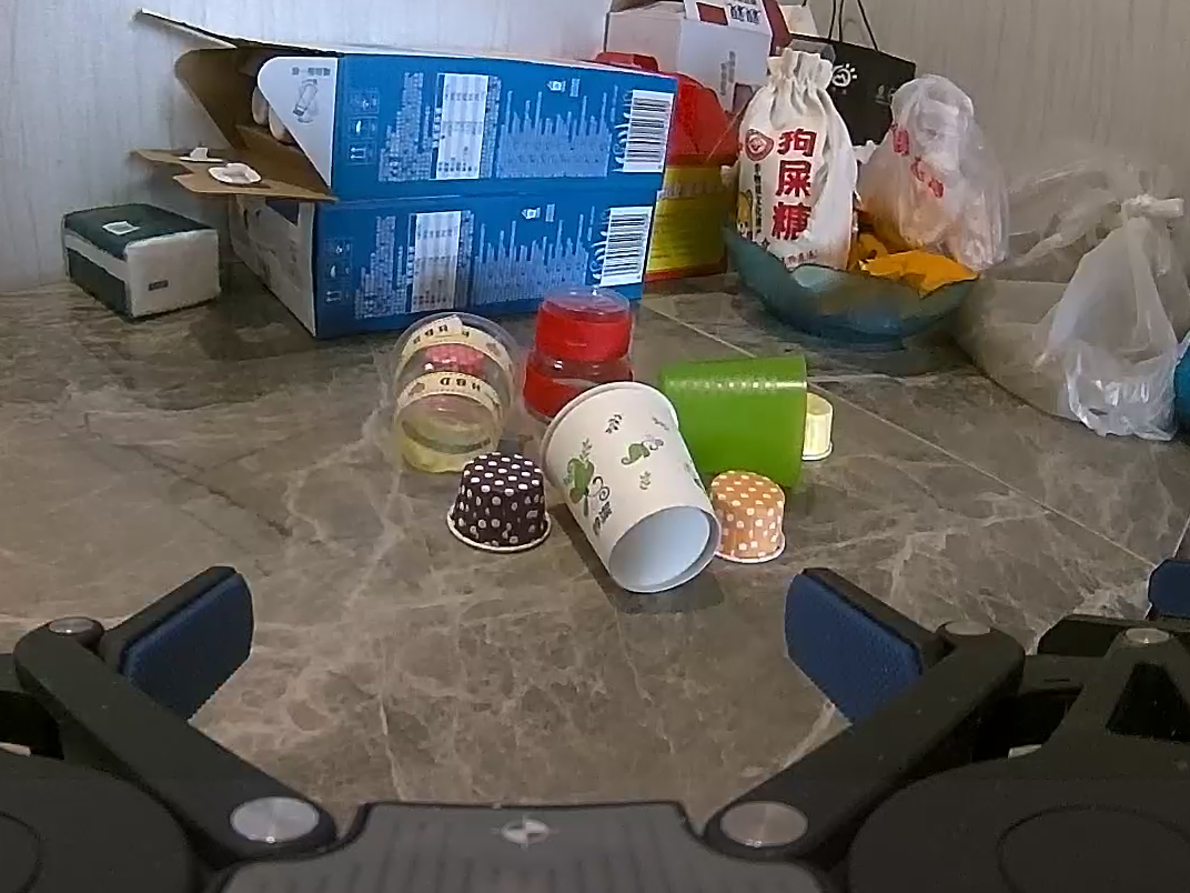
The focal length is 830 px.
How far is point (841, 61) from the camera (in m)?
0.953
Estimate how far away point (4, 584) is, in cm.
31.0
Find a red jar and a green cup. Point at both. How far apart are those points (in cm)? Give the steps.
Red jar: at (582, 327), depth ≈ 48.0 cm
Green cup: at (742, 412), depth ≈ 42.4 cm
Difference in the image plane ≈ 9.3 cm
Depth difference = 48.0 - 42.4 = 5.6 cm
Straight-line distance = √(difference in the image plane² + depth difference²) = √(9.3² + 5.6²) = 10.9 cm
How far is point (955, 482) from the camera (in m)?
0.469
